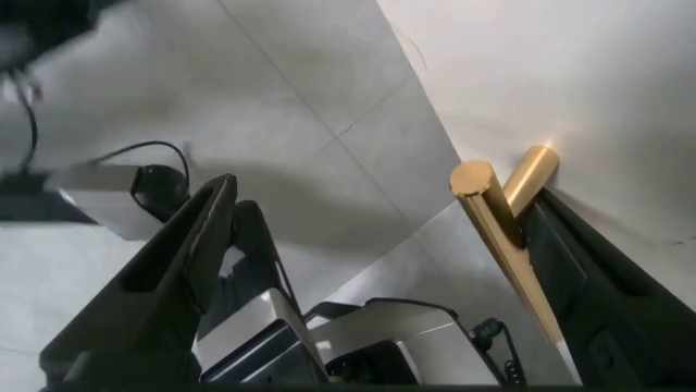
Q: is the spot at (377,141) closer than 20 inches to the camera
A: No
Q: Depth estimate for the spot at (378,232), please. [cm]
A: Approximately 95.8 centimetres
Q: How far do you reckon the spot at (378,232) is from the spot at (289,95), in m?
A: Approximately 0.477 metres
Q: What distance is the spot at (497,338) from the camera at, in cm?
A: Approximately 69.7 centimetres
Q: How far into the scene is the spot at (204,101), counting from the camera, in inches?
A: Approximately 22.7 inches
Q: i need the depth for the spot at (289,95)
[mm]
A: Approximately 611 millimetres
